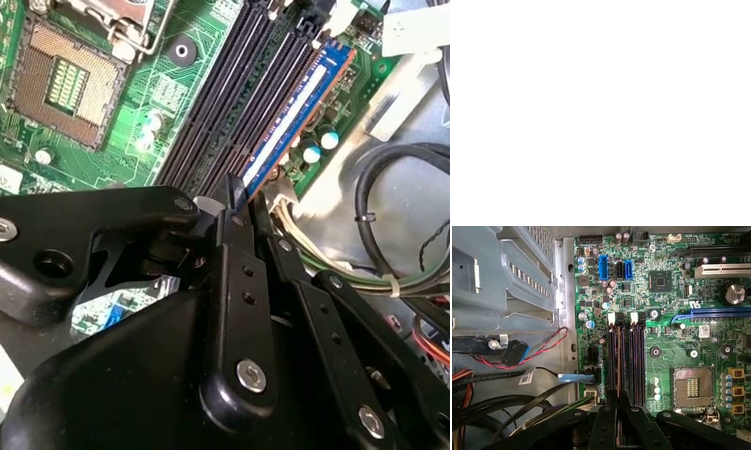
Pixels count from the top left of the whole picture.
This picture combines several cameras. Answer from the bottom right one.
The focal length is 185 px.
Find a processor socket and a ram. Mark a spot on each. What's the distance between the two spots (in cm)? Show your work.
Processor socket: at (692, 387), depth ≈ 19.2 cm
Ram: at (619, 361), depth ≈ 17.5 cm
Difference in the image plane ≈ 8.4 cm
Depth difference = 19.2 − 17.5 = 1.7 cm
Distance = √(difference in the image plane² + depth difference²) = √(8.4² + 1.7²) = 8.6 cm
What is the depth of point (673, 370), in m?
0.190
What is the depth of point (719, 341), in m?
0.192
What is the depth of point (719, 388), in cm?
19.4
